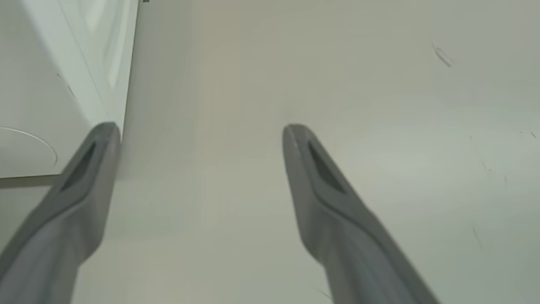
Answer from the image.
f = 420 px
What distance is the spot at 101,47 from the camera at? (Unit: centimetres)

44.1 centimetres

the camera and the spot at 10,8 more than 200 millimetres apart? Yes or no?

Yes

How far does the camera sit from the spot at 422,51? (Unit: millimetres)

644 millimetres

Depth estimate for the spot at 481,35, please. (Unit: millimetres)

664 millimetres

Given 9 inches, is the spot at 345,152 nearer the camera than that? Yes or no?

No

